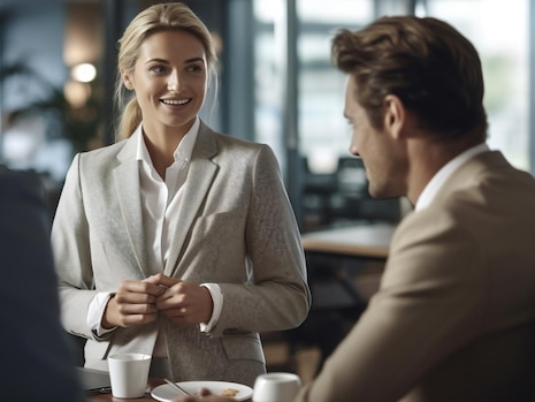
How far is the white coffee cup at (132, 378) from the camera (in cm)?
206.8
